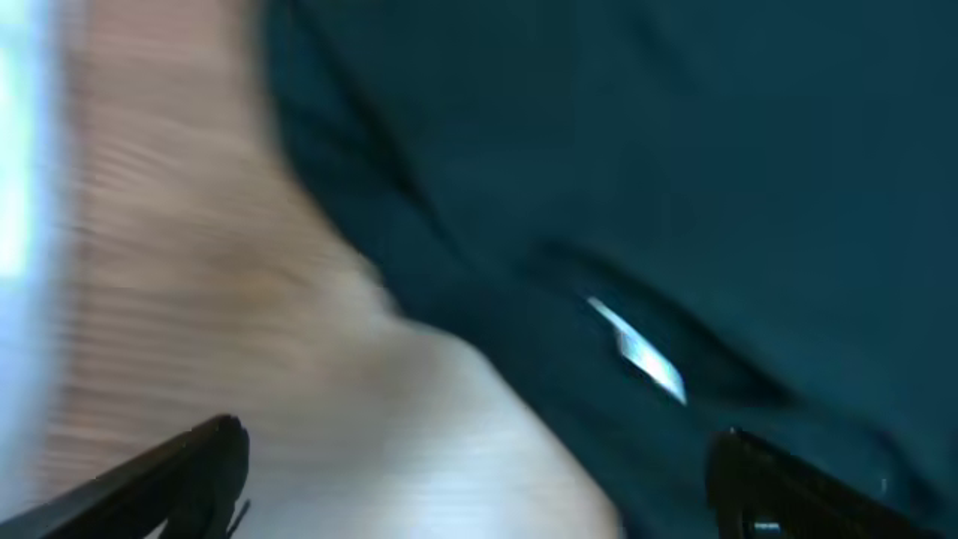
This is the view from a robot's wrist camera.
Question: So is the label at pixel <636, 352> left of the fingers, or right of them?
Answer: Easy: right.

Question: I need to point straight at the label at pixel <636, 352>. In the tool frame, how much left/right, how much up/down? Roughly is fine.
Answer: It's 8 centimeters right and 8 centimeters down.

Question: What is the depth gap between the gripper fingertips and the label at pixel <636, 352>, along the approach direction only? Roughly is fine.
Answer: 13 centimeters along the approach axis.

